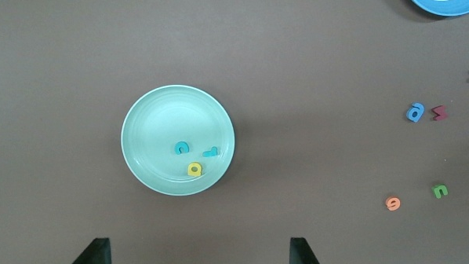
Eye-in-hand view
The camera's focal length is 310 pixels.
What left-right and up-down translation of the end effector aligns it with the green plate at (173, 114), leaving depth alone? left by 74 mm and up by 55 mm
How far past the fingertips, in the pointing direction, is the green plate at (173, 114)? approx. 385 mm
